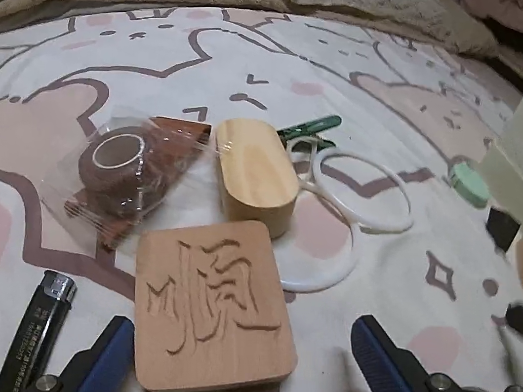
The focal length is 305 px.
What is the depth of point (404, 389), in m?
0.07
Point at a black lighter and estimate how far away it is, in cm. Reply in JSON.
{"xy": [39, 328], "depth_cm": 10.8}
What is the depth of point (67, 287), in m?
0.12
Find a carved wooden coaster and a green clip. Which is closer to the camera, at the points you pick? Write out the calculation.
Carved wooden coaster: at (212, 306), depth ~ 11.9 cm
Green clip: at (308, 128), depth ~ 20.3 cm
Comparison: 11.9 < 20.3
Answer: carved wooden coaster
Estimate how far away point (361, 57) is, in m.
0.41
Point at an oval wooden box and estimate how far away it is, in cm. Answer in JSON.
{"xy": [256, 175], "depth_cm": 15.5}
